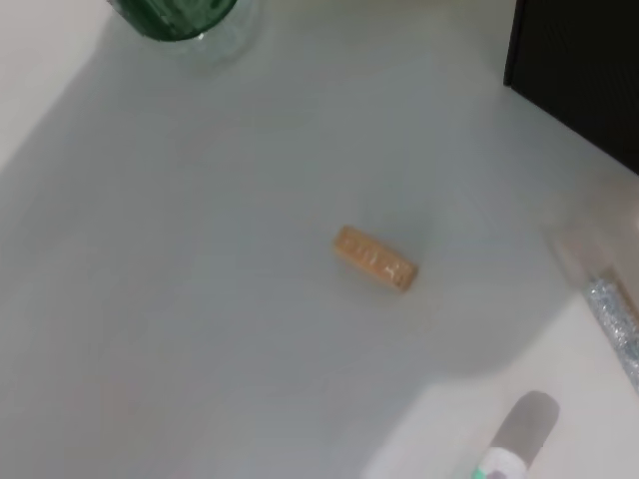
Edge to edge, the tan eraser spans 1.2 cm.
